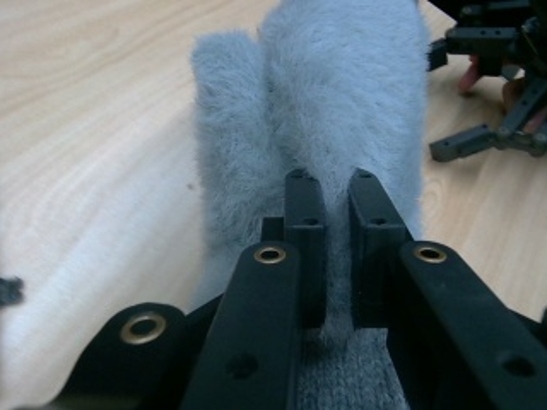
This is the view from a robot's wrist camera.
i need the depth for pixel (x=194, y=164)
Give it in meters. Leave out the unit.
0.222
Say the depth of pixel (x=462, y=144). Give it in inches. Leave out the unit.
9.6
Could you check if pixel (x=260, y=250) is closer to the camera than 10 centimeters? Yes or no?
Yes.
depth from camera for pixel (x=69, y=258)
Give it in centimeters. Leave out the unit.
18.2
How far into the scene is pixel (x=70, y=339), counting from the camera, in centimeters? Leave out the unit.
16.6
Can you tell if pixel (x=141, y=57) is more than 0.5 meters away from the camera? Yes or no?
No.
